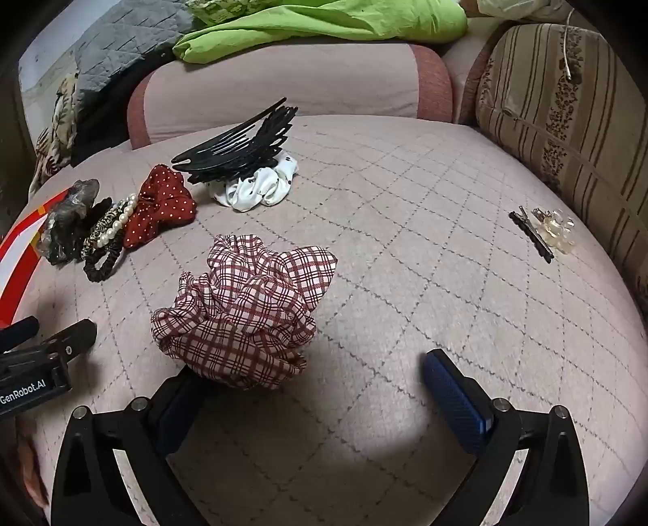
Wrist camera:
* **farther-by the surface at [177, 144] vs the surface at [122, 337] (centimeters):** 23
* **the surface at [211, 320] depth (centimeters):** 9
* **the surface at [358, 447] camera range (centimeters):** 8
* **Euclidean the surface at [177, 144]–the surface at [311, 102] (centimeters):** 27
* **extra camera distance the surface at [311, 102] compared to the surface at [365, 384] (centimeters):** 31
* **measured depth of the surface at [454, 418] (centimeters):** 7
